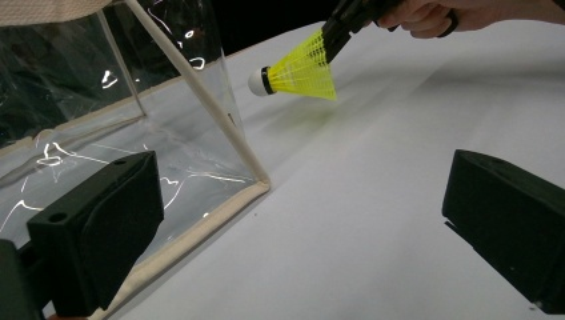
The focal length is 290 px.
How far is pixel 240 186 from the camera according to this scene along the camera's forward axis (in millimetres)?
226

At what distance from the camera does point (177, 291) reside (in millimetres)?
157

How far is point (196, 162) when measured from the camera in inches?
10.38

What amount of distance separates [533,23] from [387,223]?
522mm

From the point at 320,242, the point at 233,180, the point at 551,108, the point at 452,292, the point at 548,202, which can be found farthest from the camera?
the point at 551,108

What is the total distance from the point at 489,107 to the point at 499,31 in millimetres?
291

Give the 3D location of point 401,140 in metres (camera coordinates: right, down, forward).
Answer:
(0.101, -0.017, 0.246)

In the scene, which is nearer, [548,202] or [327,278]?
[548,202]

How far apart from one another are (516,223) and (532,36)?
1.643 ft

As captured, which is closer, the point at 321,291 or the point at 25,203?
the point at 321,291

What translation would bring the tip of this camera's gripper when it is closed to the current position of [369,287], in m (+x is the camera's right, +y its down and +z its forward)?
(0.034, 0.056, 0.030)

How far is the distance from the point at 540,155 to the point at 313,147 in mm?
165

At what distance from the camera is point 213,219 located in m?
0.190

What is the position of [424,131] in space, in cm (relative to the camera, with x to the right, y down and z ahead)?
(12.4, -2.5, 25.2)

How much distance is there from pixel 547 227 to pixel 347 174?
0.157m

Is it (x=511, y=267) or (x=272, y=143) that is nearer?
(x=511, y=267)

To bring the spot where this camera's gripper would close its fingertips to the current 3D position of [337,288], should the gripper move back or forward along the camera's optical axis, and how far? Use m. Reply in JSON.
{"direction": "forward", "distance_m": 0.032}

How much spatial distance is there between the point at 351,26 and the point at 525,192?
9.56 inches

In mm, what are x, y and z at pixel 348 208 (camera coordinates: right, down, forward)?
(43, 32, 190)

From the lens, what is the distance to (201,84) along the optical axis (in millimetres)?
192

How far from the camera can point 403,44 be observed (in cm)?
47.0

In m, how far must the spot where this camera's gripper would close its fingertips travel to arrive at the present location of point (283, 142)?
0.160

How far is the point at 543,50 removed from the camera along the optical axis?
368mm

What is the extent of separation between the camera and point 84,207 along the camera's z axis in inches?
2.41

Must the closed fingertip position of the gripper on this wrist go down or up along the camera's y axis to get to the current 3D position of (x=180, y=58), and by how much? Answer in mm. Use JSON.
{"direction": "up", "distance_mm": 73}

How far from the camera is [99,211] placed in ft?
0.209

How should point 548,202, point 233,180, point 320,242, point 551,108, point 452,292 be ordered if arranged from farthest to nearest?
point 551,108, point 233,180, point 320,242, point 452,292, point 548,202
